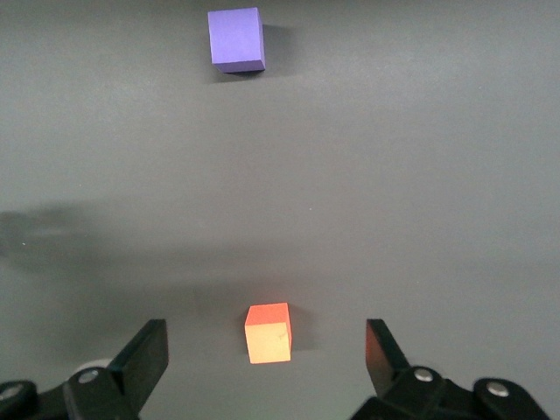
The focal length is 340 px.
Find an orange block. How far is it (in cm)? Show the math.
Position in the image: (268, 332)
Endpoints: (265, 305), (270, 362)
Size in pixels = √((270 - 265)² + (362 - 305)²) = 57 px
Actual size ≈ 8.4 cm
Depth = focal length · actual size / size in pixels = 340 · 8.4 / 57 = 50.1 cm
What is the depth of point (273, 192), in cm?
50.5
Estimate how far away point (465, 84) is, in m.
0.465
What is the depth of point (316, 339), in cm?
55.2
